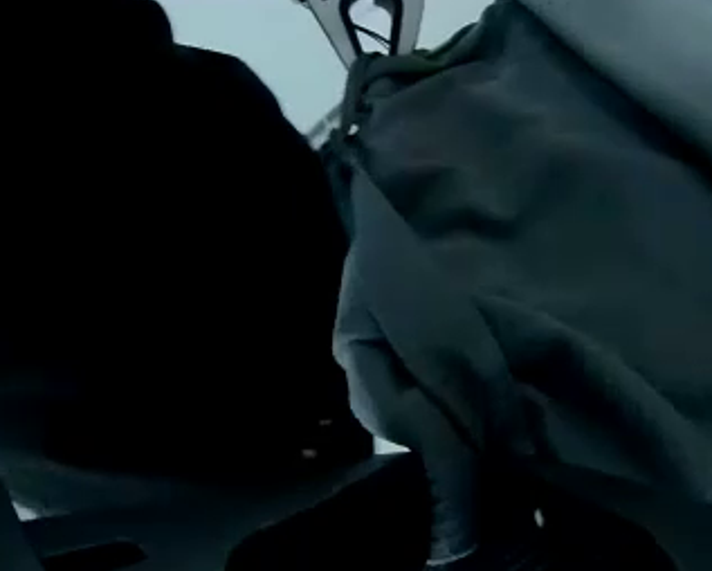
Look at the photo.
| the surface at (x=621, y=131) vs the surface at (x=423, y=156) nearer camera | The surface at (x=621, y=131) |
| the surface at (x=636, y=457) vs the surface at (x=656, y=223) nearer camera | The surface at (x=636, y=457) |
| the surface at (x=448, y=144) vs the surface at (x=486, y=390) nearer camera | The surface at (x=486, y=390) |
| camera range to the surface at (x=661, y=378) | 8.6cm |
| Distance (the surface at (x=621, y=131), the surface at (x=636, y=457)) | 14.9cm |
